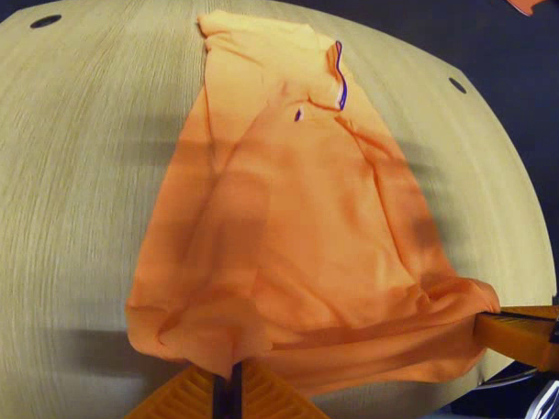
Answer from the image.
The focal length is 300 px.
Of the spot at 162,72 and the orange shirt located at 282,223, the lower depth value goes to the orange shirt located at 282,223.
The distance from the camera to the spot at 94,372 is 13.3 centimetres.
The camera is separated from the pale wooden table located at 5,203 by 16.1 centimetres.
